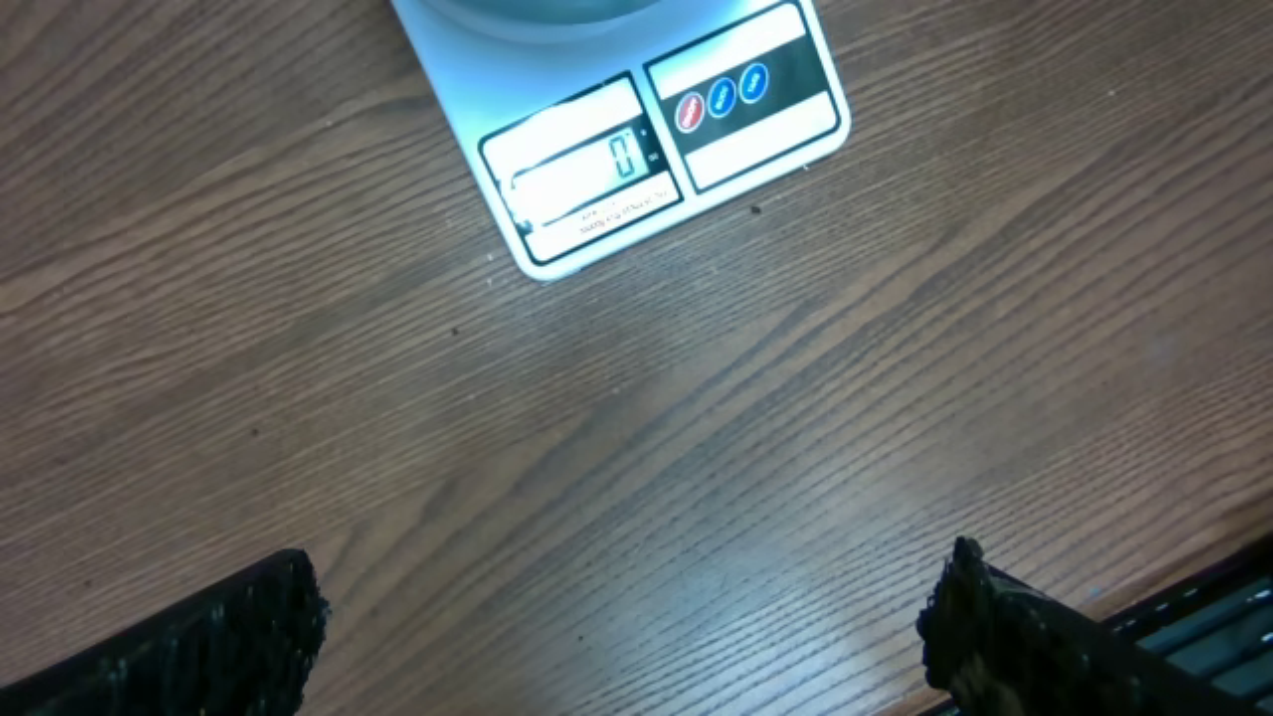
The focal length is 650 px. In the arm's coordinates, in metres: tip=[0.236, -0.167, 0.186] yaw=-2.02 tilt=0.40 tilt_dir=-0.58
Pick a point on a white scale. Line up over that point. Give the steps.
White scale: at (629, 122)
Going straight down, the gripper lands at: (612, 408)
Offset right in the image ≈ 0.005 m
Offset up in the image ≈ 0.118 m
Image right, in the arm's axes = (cos(yaw), sin(yaw)) = (cos(-2.02), sin(-2.02)) = (-0.434, -0.901)
Image up, in the arm's axes = (-sin(yaw), cos(yaw)) = (0.901, -0.434)
Move = offset right × image right + offset up × image up = 0.005 × (-0.434, -0.901) + 0.118 × (0.901, -0.434) = (0.104, -0.056) m
Goal = tip + move = (0.236, -0.167) + (0.104, -0.056) = (0.340, -0.223) m
Length of the move = √(0.104² + (-0.056)²) = 0.118 m
Lined up before the move (within 0.02 m)? 0.118 ≥ 0.02, so no
